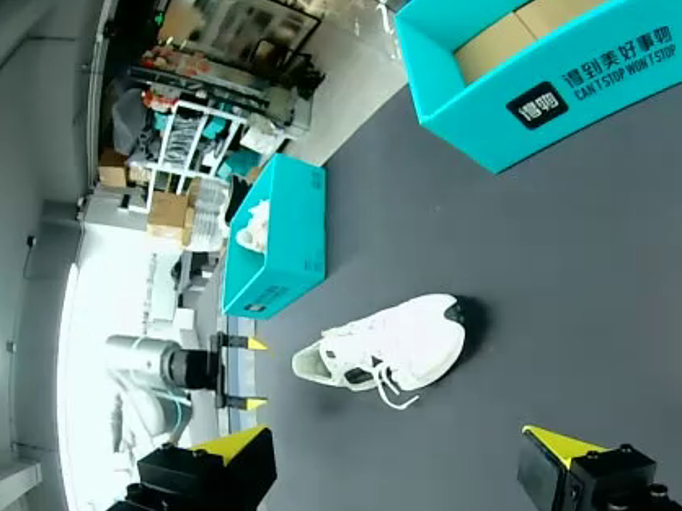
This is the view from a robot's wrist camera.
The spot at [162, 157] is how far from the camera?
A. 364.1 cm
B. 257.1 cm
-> A
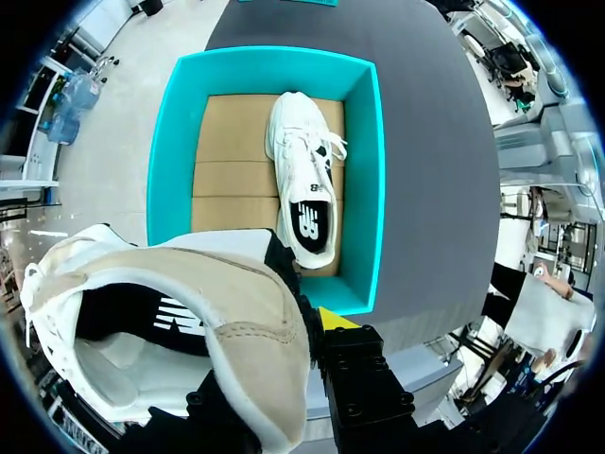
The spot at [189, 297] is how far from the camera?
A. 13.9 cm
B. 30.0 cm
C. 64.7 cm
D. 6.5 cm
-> D
